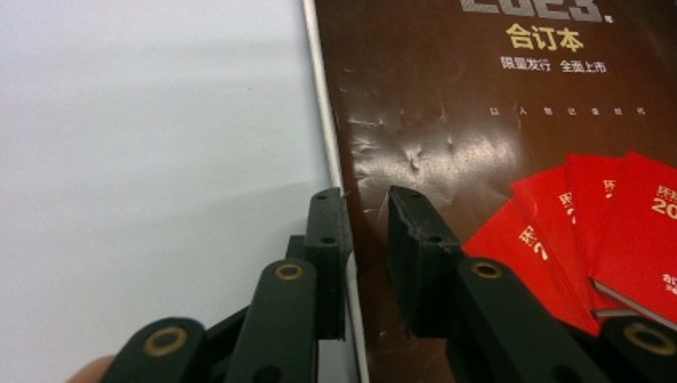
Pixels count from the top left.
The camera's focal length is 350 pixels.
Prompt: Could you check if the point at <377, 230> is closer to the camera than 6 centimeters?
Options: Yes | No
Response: No

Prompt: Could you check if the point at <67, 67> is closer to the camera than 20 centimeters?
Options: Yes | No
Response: Yes

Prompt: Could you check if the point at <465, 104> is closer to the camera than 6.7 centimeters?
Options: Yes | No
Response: No

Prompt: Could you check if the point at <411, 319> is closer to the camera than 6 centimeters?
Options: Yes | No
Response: No

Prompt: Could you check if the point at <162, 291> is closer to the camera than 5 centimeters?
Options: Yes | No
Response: No

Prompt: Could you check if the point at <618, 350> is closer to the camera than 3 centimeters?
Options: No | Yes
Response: No

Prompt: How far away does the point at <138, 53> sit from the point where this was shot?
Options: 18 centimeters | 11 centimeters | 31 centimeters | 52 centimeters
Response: 11 centimeters

